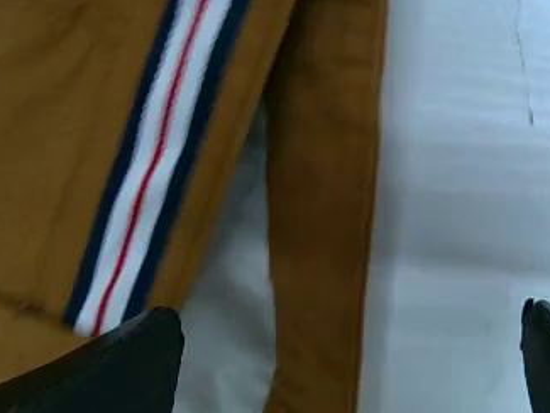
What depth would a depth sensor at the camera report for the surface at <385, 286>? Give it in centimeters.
about 19.1 centimetres
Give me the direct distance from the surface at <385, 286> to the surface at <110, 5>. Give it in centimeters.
about 10.2 centimetres
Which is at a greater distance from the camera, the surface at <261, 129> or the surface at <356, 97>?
the surface at <261, 129>
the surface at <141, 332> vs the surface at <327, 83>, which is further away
the surface at <327, 83>
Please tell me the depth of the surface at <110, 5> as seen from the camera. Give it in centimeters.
about 16.1 centimetres
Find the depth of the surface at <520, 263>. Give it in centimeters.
about 17.5 centimetres
